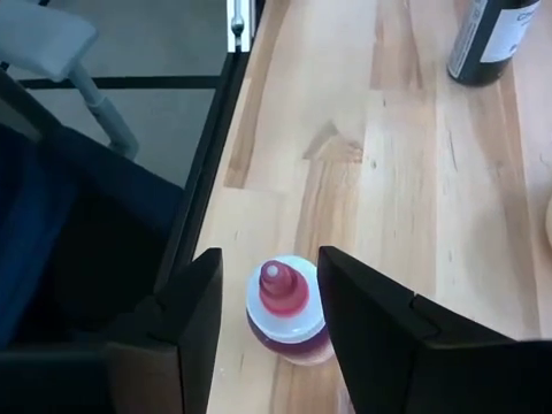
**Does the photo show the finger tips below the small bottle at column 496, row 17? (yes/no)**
Yes.

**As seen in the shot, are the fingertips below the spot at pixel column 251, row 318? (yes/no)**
No.

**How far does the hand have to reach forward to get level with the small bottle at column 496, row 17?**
Approximately 5.0 inches.

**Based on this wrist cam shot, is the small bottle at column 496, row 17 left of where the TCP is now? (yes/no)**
no

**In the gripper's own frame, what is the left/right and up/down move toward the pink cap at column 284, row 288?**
0.1 inches to the right and 0.3 inches down should do it.

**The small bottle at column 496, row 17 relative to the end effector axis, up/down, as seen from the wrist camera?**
About 3.1 inches up.

